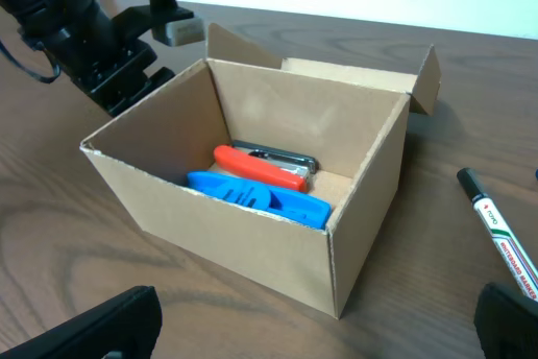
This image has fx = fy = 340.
From the wrist camera view, how far is the box @ (322, 110) from the fingertips? Reply in plain English.

Estimated at 20.9 cm.

